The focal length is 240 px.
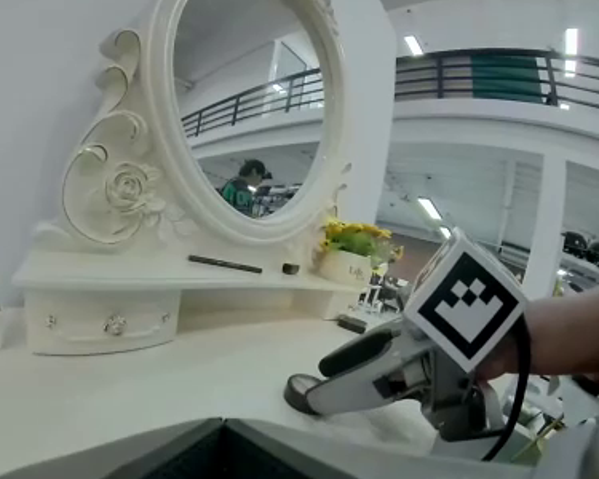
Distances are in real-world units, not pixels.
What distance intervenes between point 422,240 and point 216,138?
15.197 ft

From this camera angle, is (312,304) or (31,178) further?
(312,304)

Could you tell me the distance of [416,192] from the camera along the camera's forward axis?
4363 mm

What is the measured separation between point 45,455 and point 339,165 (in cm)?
75.1

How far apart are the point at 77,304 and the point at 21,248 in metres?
0.213

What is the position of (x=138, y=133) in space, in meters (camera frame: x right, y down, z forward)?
(-0.206, -0.159, 0.281)

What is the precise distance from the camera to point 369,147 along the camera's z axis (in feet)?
2.894

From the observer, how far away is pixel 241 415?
0.172 meters

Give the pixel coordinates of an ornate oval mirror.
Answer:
[241, 98]

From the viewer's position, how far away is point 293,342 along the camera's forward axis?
0.384 m

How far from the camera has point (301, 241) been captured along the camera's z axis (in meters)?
0.620

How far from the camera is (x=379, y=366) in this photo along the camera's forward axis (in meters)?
0.182

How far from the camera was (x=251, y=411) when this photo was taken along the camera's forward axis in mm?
184

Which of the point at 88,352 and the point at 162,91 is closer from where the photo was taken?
the point at 88,352

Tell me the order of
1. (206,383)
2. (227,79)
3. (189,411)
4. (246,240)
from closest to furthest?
(189,411)
(206,383)
(246,240)
(227,79)

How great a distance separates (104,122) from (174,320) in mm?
283

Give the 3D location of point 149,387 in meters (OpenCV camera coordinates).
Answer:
(-0.131, 0.133, 0.161)

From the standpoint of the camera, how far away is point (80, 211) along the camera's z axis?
230 mm
